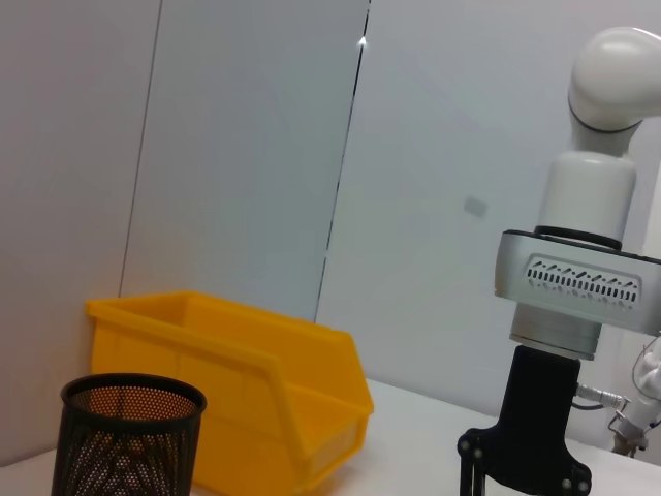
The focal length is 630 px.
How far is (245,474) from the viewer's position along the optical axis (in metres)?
0.47

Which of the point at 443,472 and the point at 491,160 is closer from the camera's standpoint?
the point at 443,472

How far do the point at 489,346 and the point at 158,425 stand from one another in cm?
57.2

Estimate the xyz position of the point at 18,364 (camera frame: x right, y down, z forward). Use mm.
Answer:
(-228, 85, 475)

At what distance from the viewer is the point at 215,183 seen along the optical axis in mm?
650

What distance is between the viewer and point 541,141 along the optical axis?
0.80m

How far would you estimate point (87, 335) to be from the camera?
530 millimetres

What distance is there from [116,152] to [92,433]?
0.842 ft

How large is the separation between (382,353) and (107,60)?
1.799 ft

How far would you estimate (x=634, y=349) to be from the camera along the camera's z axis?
219.8 centimetres

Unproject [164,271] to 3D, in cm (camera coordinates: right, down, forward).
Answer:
(-15.3, 2.0, 60.6)

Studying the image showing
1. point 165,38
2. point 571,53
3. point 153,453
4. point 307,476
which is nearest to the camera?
point 153,453

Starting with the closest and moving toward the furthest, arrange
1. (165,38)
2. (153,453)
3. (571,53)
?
(153,453)
(165,38)
(571,53)

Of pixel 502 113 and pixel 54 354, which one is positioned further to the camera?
pixel 502 113

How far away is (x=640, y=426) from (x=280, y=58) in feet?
5.90

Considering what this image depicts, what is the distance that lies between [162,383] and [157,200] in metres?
0.21

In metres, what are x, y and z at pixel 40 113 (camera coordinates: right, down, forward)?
(-0.200, -0.098, 0.449)

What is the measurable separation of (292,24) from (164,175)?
0.26 metres

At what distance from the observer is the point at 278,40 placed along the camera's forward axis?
698 mm

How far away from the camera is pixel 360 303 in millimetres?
893

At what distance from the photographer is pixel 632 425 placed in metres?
1.99

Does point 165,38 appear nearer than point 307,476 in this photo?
No

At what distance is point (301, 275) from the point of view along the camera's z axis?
86.1cm
